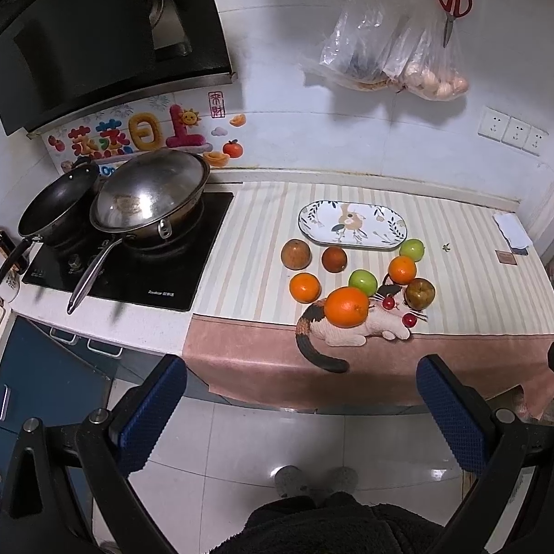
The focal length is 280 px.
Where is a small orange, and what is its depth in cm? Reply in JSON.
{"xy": [304, 286], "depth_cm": 54.4}
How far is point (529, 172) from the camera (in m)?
0.652
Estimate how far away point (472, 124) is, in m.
0.587
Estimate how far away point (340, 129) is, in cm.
67.5
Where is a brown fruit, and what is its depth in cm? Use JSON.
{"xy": [296, 253], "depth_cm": 58.8}
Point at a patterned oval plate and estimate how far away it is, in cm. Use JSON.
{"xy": [327, 222], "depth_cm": 70.1}
